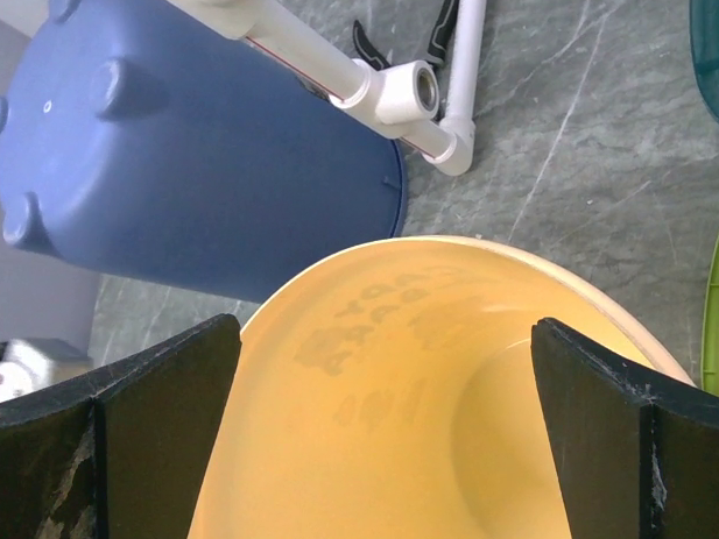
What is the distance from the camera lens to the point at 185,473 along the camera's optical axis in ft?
0.389

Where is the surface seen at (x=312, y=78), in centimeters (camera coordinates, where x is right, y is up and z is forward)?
(-2.7, 11.2, 29.9)

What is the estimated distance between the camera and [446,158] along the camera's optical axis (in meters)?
0.420

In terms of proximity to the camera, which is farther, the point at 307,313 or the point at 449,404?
the point at 449,404

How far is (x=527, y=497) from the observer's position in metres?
0.354

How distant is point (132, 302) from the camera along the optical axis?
29.39 inches

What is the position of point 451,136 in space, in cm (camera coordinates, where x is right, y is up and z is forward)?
(7.8, 11.1, 41.7)

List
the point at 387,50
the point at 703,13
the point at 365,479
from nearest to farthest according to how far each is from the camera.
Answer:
the point at 365,479 < the point at 703,13 < the point at 387,50

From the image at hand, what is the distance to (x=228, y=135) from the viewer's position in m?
0.356

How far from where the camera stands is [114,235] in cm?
34.4

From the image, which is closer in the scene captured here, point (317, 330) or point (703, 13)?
point (317, 330)

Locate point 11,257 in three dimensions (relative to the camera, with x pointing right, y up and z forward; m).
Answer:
(-0.473, 0.016, 0.728)

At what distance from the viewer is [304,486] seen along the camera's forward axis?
0.970 feet

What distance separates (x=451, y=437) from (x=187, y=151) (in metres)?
0.276

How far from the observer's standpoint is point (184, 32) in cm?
33.3

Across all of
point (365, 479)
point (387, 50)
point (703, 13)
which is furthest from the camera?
point (387, 50)

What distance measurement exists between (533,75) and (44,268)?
70.7 cm

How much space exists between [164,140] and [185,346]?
247mm

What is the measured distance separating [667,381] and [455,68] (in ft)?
1.381

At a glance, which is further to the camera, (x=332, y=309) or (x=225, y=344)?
(x=332, y=309)

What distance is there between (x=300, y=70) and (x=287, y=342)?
0.153 m

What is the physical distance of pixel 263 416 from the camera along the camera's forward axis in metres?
0.276

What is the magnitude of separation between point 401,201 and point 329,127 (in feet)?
0.359
